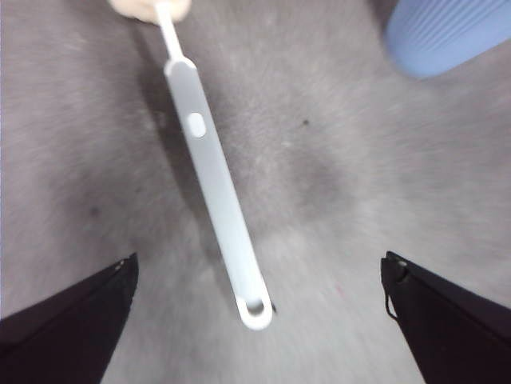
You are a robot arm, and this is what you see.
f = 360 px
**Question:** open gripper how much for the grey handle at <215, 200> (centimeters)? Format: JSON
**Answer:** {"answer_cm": 1.9}

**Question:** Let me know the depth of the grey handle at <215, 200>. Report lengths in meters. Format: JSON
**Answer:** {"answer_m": 0.220}

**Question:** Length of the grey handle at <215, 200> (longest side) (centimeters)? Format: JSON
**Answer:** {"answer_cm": 17.1}

